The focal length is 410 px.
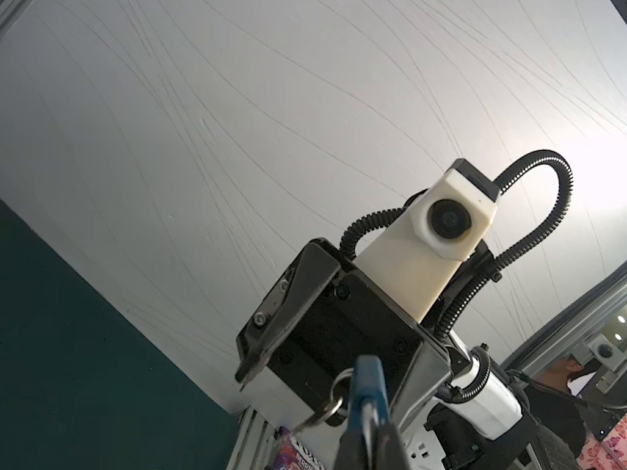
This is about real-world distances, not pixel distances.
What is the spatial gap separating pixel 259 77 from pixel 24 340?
18.85 inches

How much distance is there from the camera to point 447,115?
2.205 feet

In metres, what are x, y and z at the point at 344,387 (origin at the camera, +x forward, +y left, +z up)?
(0.222, -0.018, -0.076)

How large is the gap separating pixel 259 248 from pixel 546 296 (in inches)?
21.11

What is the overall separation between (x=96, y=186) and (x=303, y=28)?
437 millimetres

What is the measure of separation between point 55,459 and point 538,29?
86.9 centimetres

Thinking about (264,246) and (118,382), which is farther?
(264,246)

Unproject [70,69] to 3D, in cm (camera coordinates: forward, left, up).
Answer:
(72.3, 39.3, 25.7)

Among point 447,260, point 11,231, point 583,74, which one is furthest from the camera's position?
point 11,231

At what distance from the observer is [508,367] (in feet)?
2.443

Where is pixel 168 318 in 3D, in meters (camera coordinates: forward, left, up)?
(0.806, 0.261, -0.142)

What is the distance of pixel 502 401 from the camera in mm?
457

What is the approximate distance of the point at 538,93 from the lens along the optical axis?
64.8 cm

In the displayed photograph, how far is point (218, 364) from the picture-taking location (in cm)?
81.8

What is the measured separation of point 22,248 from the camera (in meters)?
0.686

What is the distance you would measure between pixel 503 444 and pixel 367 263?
0.392 m

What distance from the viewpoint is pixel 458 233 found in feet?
0.646

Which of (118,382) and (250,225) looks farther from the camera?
(250,225)

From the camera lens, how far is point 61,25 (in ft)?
2.325

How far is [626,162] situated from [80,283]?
3.093 feet

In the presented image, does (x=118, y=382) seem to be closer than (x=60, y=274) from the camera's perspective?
Yes

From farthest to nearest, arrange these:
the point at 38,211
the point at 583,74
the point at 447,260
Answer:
the point at 38,211 → the point at 583,74 → the point at 447,260

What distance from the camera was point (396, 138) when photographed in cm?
69.0
